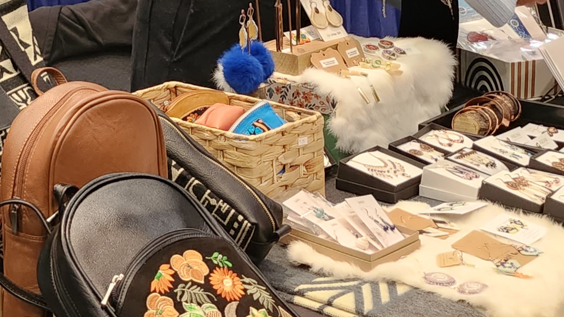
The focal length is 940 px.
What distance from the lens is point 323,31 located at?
5.28 feet

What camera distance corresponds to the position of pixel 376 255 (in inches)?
45.9

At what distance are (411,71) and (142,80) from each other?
0.58 m

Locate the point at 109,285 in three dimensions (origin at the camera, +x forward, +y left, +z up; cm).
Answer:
(81, 15, -11)

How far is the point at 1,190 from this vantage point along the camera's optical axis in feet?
3.16

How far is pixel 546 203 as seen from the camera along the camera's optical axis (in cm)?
130

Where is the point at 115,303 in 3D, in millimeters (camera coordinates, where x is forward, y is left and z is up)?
(804, 143, -125)

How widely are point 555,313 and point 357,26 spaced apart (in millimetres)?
2579

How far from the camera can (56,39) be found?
3.37 m

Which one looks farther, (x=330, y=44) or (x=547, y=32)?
(x=547, y=32)

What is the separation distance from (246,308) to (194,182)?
0.28 metres

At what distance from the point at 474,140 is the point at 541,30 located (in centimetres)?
50

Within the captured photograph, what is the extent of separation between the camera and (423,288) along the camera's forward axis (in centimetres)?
112

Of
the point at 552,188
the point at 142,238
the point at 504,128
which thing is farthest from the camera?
the point at 504,128

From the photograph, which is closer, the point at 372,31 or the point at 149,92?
the point at 149,92

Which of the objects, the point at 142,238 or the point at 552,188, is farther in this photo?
the point at 552,188

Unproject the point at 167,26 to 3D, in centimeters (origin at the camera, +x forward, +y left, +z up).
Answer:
(180, 22, 25)

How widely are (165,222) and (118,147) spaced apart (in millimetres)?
128

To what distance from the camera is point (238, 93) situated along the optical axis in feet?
4.85

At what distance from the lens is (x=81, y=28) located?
11.2 feet

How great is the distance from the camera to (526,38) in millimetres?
1881

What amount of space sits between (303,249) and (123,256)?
394 mm

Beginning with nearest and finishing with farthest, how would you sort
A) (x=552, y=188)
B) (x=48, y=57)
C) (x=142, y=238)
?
(x=142, y=238)
(x=552, y=188)
(x=48, y=57)
